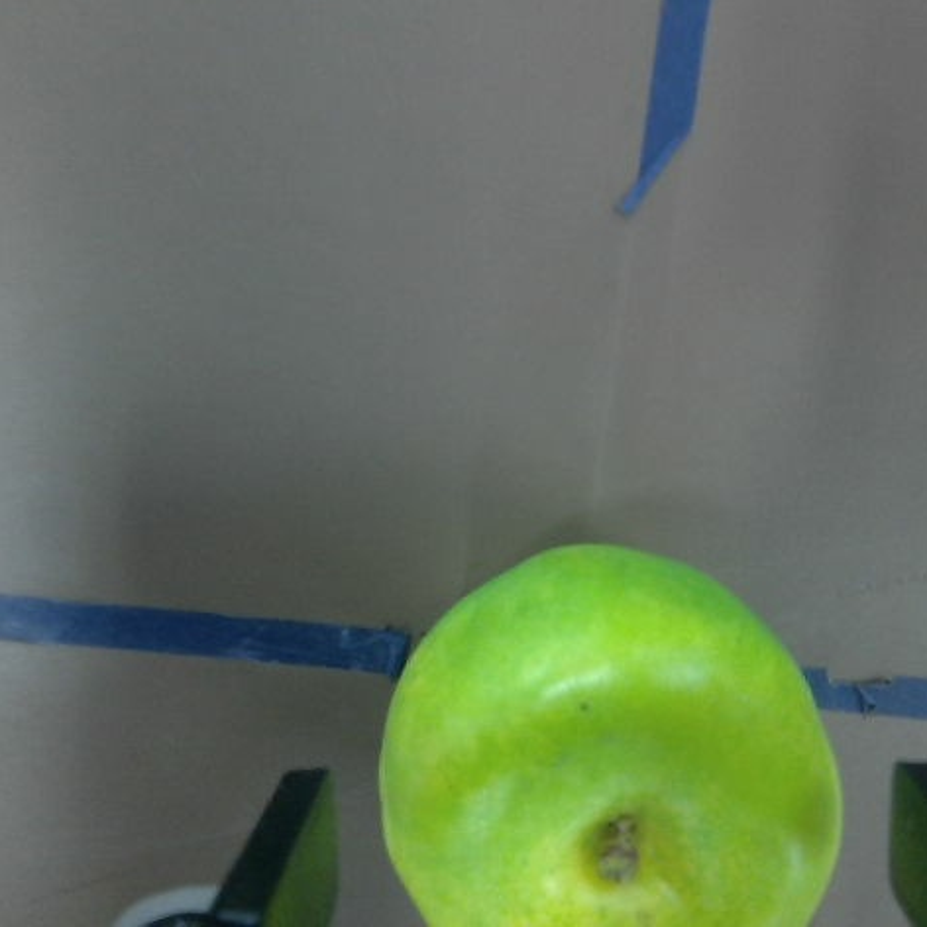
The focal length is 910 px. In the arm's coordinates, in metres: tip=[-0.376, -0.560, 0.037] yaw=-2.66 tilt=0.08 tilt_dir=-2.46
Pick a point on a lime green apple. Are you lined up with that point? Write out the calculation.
Lime green apple: at (605, 751)
Spot straight below the gripper: (606, 785)
Gap right in the image ≈ -0.002 m
Gap up in the image ≈ 0.013 m
Image right, in the arm's axes = (cos(yaw), sin(yaw)) = (cos(-2.66), sin(-2.66)) = (-0.886, -0.463)
Image up, in the arm's axes = (-sin(yaw), cos(yaw)) = (0.463, -0.886)
Move = gap right × image right + gap up × image up = -0.002 × (-0.886, -0.463) + 0.013 × (0.463, -0.886) = (0.008, -0.011) m
Target = tip + move = (-0.376, -0.560) + (0.008, -0.011) = (-0.368, -0.571) m
Length of the move = √(0.008² + (-0.011)²) = 0.014 m
Lined up (within 0.02 m)? 0.014 < 0.02, so yes
